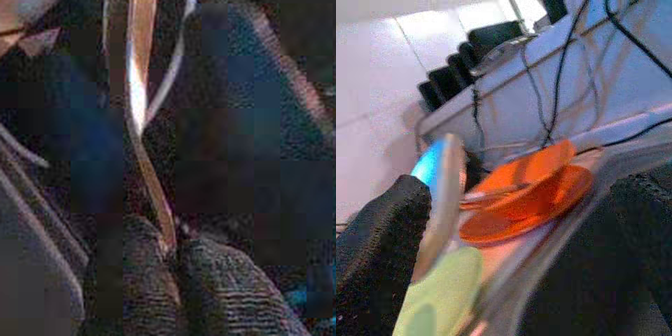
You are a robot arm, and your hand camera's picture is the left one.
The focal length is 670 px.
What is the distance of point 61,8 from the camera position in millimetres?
594

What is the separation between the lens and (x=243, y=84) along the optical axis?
0.145m

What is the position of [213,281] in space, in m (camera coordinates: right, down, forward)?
(0.005, 0.013, 0.077)

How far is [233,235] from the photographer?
15.9cm

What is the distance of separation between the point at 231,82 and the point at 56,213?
408mm

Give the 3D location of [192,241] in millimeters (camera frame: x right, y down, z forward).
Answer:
(3, 10, 88)

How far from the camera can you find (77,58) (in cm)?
58.4

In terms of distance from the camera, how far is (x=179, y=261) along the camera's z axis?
86 millimetres

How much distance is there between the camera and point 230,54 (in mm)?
143

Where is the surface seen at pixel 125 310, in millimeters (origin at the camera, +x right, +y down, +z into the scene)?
(-5, 16, 72)

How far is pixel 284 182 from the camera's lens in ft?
0.497

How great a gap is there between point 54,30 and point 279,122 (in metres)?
0.475

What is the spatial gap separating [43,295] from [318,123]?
36.1 cm

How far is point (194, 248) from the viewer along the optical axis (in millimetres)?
86

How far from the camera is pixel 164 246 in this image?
0.091m
